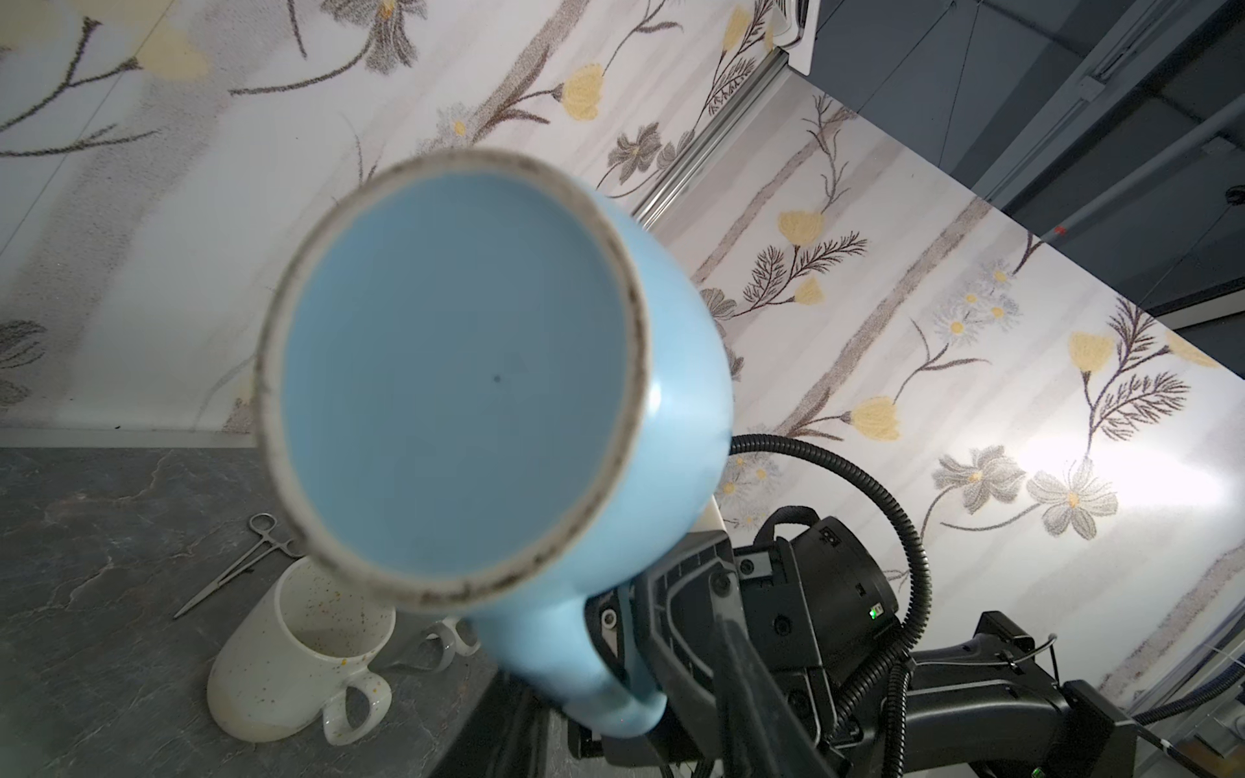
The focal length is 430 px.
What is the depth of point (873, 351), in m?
0.736
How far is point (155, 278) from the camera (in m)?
0.378
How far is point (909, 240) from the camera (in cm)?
74.2
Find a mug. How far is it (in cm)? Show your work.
Position in the image: (300, 649)
Opposite edges: (238, 628), (384, 714)
Span in the image = sqrt((384 - 238)^2 + (714 - 628)^2) = 169 px
Actual span ≈ 11.5 cm
Depth = focal length * actual span / span in the image = 430 * 11.5 / 169 = 29.3 cm
